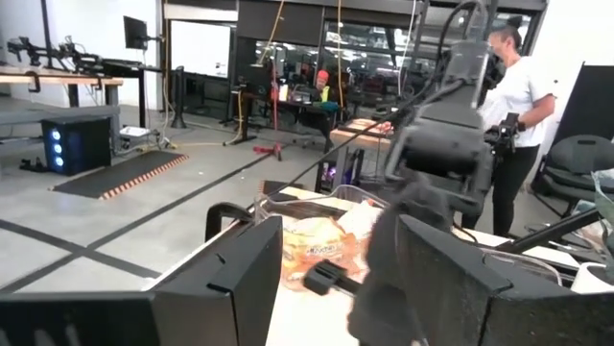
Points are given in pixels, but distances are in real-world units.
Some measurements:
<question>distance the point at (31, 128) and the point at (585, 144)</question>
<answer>Around 16.7ft</answer>
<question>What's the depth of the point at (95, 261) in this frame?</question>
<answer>Around 5.9ft</answer>
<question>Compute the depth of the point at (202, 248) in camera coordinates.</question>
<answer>Around 1.8ft</answer>
